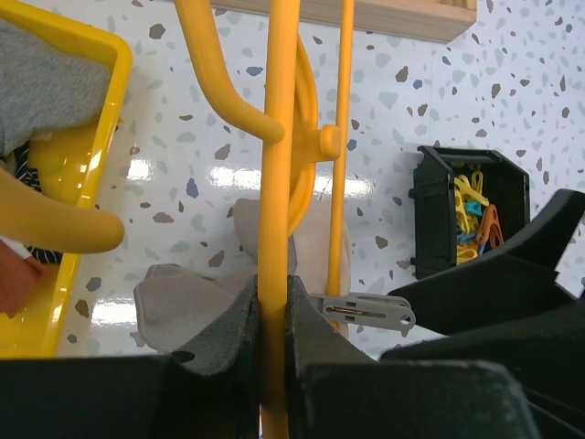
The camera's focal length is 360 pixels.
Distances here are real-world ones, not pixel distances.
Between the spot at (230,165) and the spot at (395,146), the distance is 8 in.
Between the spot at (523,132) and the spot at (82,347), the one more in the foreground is the spot at (82,347).
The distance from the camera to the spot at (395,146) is 18 in.
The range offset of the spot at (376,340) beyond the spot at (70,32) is 6 in.
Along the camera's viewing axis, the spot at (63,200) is 14 in out.
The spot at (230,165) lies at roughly 16 in from the camera.
